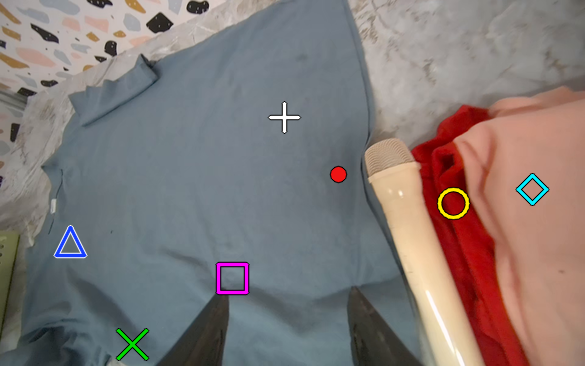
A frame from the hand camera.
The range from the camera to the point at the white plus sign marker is 29.0 cm.
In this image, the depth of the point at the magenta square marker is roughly 25.6 cm.
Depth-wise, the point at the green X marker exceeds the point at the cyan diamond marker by 13.6 cm.
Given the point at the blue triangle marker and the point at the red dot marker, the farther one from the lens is the point at the blue triangle marker.
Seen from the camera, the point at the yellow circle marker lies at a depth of 17.6 cm.
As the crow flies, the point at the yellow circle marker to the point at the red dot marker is 11.0 cm.
